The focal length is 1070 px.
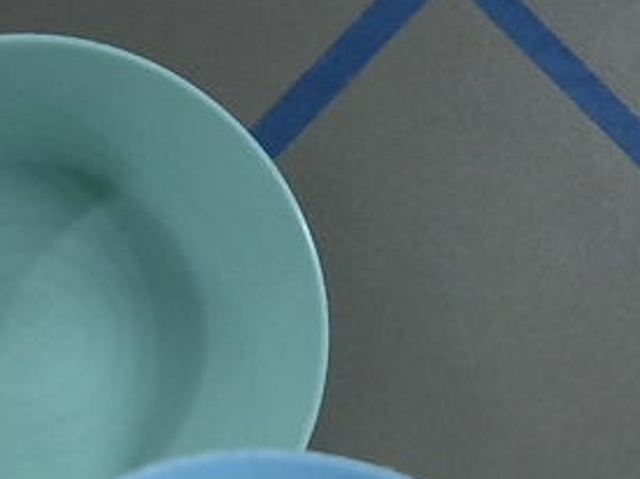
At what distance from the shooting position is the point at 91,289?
0.251 metres

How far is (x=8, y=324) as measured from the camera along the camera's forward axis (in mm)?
244

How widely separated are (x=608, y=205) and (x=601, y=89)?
3.2cm

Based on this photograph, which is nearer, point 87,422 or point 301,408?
point 301,408

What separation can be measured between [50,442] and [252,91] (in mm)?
101

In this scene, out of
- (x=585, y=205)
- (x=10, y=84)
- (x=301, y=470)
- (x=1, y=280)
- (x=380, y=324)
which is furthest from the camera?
(x=585, y=205)

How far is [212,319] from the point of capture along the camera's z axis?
250 mm

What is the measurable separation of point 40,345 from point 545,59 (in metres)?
0.155

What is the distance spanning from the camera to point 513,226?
291mm

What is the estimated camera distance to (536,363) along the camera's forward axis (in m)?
0.288

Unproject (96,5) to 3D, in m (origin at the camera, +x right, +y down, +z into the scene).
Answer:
(-0.056, -0.058, 0.266)

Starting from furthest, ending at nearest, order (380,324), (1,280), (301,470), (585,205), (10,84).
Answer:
(585,205) → (380,324) → (1,280) → (10,84) → (301,470)

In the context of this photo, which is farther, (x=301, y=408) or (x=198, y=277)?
(x=198, y=277)

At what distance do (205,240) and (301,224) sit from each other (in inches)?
1.23

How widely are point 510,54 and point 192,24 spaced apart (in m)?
0.086

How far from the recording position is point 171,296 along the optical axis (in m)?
0.254

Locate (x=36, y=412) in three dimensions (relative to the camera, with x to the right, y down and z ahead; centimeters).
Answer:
(-6.6, 4.0, 24.3)

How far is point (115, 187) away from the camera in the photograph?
9.85 inches

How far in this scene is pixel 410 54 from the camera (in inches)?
11.41

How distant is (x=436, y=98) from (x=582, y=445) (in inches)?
3.85

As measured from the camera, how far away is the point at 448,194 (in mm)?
287

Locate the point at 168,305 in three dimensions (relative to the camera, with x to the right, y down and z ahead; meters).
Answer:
(-0.036, 0.016, 0.253)

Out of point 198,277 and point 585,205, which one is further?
point 585,205
